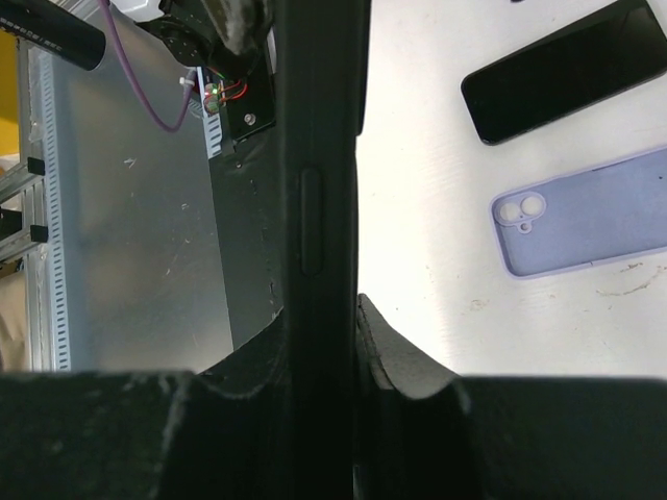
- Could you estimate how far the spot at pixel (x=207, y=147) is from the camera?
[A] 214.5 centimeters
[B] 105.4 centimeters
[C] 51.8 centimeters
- C
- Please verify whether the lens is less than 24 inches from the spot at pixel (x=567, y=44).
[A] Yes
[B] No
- A
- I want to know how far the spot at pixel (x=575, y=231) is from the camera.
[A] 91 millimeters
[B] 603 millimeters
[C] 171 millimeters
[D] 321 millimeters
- D
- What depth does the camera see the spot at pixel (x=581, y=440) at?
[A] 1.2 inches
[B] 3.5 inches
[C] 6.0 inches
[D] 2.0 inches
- A
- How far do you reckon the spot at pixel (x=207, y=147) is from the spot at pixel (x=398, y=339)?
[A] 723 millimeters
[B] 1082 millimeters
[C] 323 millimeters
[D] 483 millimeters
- D
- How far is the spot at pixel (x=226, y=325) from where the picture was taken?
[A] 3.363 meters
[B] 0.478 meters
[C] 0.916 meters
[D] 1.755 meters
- B
